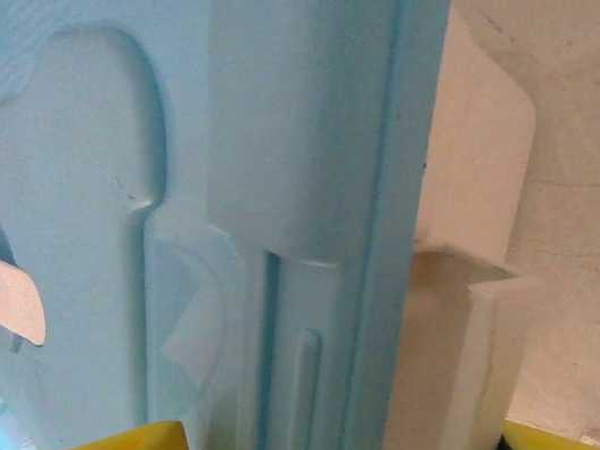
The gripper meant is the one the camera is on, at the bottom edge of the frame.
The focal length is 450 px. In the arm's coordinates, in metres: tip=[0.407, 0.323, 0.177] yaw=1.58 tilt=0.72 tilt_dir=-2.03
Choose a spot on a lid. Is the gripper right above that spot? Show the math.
Lid: at (293, 138)
Where the gripper would land: (328, 443)
Offset right in the picture ≈ 0.012 m (measured in the arm's xy plane; from this camera angle, the point appears left of the landing spot)
Offset up in the picture ≈ 0.058 m
Picture right, in the arm's axes = (cos(yaw), sin(yaw)) = (cos(1.58), sin(1.58)) = (-0.009, 1.000)
Picture up, in the arm's axes = (-sin(yaw), cos(yaw)) = (-1.000, -0.009)
Move = offset right × picture right + offset up × picture up = 0.012 × (-0.009, 1.000) + 0.058 × (-1.000, -0.009) = (-0.058, 0.011) m
New position = tip + move = (0.407, 0.323) + (-0.058, 0.011) = (0.349, 0.334) m
Length of the move = √((-0.058)² + 0.011²) = 0.059 m
Lined up (within 0.02 m)? 0.059 ≥ 0.02, so no
